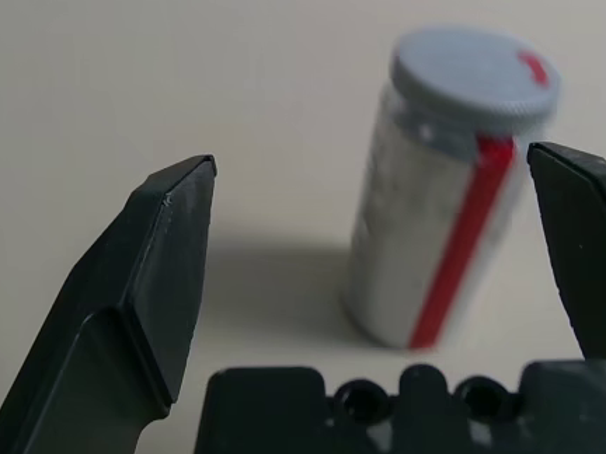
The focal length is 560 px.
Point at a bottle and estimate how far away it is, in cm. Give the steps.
Location: (450, 188)
Edge pixels: (366, 168), (512, 210)
Size in the image = sqrt((512 - 366)^2 + (210 - 168)^2) = 152 px
True size ≈ 4.6 cm
Distance = focal length * true size / size in the image = 560 * 4.6 / 152 = 16.9 cm
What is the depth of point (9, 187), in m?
0.233
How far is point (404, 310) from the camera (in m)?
0.191
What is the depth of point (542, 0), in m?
0.537
